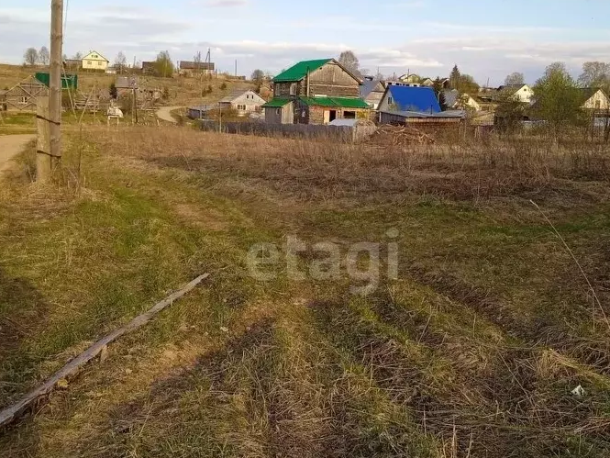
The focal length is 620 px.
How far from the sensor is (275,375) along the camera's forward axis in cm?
446

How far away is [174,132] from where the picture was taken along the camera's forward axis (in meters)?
30.4

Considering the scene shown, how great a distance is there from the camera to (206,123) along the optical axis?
4974 cm

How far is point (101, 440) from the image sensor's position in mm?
3679

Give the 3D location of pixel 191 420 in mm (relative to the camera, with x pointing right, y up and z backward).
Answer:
(-707, -1195, -3840)

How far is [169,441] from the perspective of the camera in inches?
142

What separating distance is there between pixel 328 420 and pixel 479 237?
19.5 feet

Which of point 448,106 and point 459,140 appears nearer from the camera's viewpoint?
point 459,140

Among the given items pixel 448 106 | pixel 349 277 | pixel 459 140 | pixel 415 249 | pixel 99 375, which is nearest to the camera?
pixel 99 375

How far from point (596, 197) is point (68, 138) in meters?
25.5

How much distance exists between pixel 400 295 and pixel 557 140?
16.4m

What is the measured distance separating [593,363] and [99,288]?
492 centimetres

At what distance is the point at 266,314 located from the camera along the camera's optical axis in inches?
236

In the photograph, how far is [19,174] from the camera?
15.6 meters

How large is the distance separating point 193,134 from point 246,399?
28040 mm

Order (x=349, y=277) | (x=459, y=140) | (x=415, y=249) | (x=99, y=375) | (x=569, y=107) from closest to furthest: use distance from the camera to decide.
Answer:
(x=99, y=375) → (x=349, y=277) → (x=415, y=249) → (x=459, y=140) → (x=569, y=107)

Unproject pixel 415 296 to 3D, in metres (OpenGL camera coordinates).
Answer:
(1.13, -0.69, -6.26)

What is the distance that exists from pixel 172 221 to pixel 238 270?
391cm

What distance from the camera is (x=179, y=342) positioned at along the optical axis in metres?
5.22

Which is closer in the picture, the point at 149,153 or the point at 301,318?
the point at 301,318

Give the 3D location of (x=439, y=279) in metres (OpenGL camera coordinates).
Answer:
(1.55, -0.58, -7.04)

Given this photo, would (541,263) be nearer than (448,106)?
Yes

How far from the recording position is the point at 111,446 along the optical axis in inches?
140
